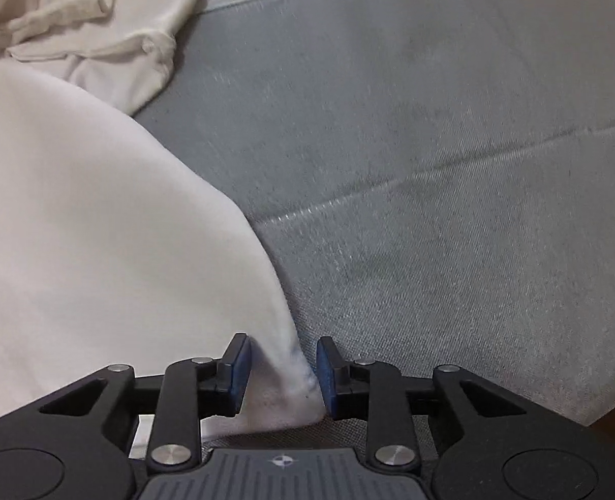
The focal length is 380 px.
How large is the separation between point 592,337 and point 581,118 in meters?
0.168

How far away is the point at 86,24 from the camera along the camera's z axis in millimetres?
243

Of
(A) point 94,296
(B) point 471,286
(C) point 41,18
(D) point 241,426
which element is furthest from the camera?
(C) point 41,18

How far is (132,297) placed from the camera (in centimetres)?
16.1

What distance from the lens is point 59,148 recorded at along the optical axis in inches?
7.01

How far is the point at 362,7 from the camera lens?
261 mm

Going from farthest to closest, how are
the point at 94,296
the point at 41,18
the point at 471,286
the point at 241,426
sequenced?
the point at 41,18, the point at 471,286, the point at 94,296, the point at 241,426

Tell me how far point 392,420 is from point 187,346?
107 mm

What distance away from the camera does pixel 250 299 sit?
0.153 meters

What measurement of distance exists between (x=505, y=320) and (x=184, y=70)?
26.0cm

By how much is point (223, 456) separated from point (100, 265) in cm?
14.2

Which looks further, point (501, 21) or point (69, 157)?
point (501, 21)

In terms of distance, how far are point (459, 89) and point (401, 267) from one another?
0.453 ft

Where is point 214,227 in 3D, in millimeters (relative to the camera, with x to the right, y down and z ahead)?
(-40, -10, 162)

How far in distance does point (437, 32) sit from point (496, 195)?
14.6 cm

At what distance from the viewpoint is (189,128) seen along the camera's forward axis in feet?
0.729

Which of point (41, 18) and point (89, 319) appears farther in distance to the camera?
point (41, 18)

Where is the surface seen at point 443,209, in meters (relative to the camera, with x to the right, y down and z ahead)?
(0.075, -0.023, 0.200)

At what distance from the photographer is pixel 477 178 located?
0.680 ft

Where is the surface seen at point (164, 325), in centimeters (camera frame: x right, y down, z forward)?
(-6.2, 3.3, 15.6)

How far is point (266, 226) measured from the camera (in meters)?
0.198

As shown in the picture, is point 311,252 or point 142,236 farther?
point 311,252

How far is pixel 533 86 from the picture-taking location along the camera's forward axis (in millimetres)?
235
